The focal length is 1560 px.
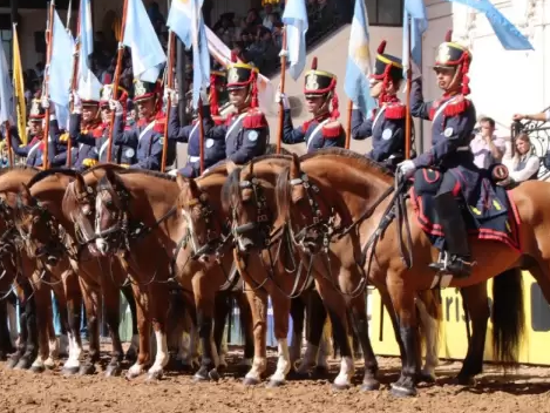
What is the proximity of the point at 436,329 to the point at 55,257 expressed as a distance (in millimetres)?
3653

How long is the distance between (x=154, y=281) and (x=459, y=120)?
3.67 m

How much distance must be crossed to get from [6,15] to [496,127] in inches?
763

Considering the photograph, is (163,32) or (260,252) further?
(163,32)

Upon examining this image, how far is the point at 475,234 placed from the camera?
11948 mm

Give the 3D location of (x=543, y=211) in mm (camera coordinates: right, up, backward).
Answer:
(2115, -41, -12349)

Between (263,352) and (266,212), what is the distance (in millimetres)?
1361

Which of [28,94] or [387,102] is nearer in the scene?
[387,102]

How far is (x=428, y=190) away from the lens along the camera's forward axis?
38.8 ft

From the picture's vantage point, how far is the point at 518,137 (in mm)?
17382

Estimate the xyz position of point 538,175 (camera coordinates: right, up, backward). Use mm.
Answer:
(3030, 358, -17997)

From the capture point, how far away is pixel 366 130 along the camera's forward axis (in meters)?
14.7

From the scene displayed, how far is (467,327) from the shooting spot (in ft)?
45.0

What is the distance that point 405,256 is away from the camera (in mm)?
12104

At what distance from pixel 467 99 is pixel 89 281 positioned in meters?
4.62

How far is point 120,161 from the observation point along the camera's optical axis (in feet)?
56.5

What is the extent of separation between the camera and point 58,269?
49.5ft

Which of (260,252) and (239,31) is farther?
(239,31)

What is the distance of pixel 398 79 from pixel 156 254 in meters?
2.70

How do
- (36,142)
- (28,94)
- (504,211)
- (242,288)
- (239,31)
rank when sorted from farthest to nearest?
(28,94), (239,31), (36,142), (242,288), (504,211)

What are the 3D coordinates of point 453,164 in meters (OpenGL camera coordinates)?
(1.36, 0.32, -11.91)

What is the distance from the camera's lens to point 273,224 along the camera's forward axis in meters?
12.8

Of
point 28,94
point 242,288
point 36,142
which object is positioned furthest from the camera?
point 28,94
